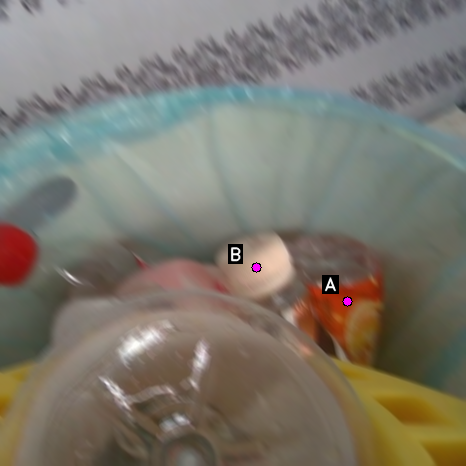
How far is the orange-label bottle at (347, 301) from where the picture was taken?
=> Looks like 20.0 cm.
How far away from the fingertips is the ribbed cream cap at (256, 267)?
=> Distance is 8.0 cm.
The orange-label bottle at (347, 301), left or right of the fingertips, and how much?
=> Close to 8.3 cm right.
